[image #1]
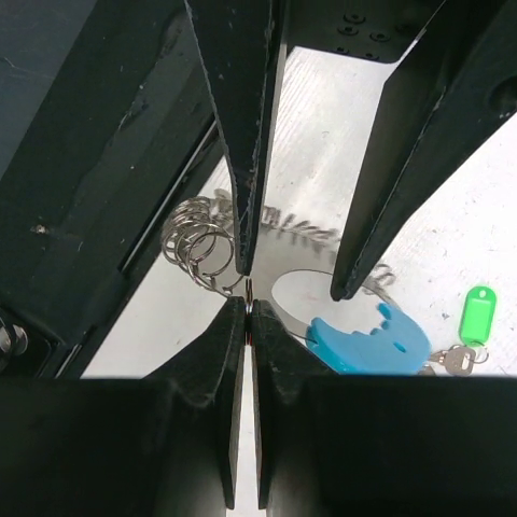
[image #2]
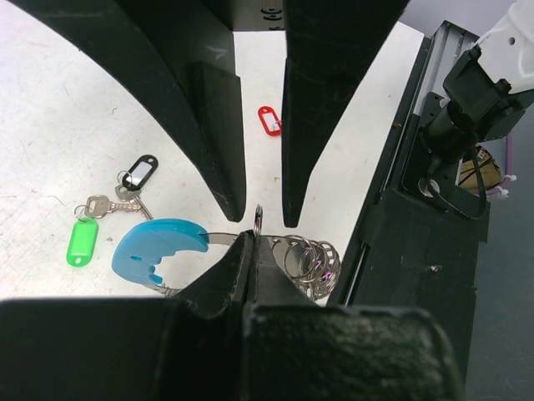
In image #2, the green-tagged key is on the left.
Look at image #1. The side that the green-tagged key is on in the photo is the right.
